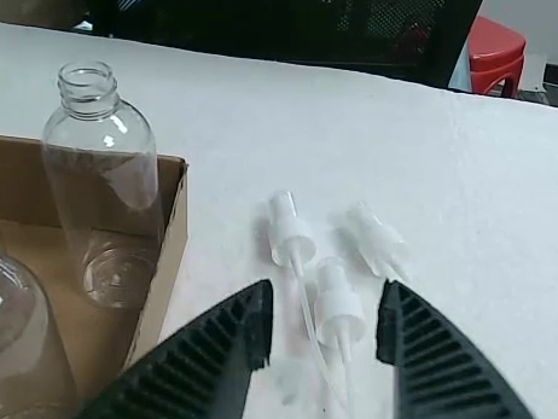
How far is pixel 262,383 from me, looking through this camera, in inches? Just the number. 10.1
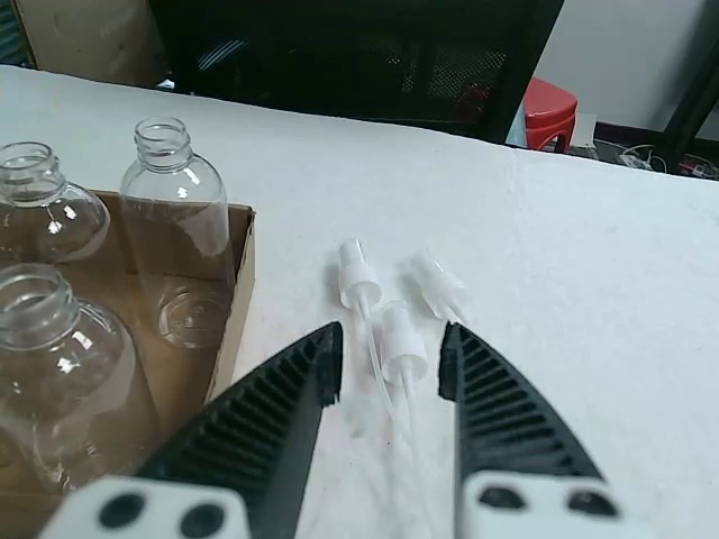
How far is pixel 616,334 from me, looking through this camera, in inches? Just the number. 12.7
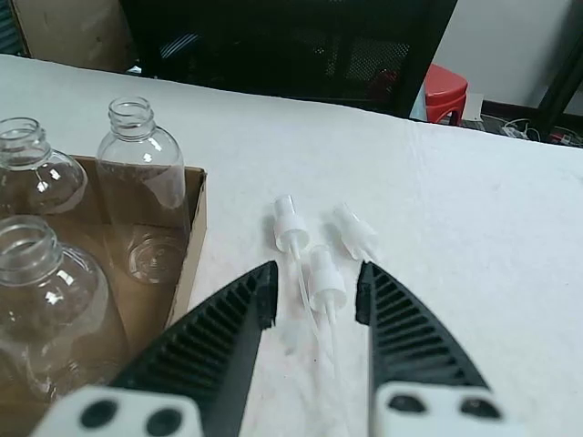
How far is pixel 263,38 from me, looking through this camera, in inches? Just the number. 24.9
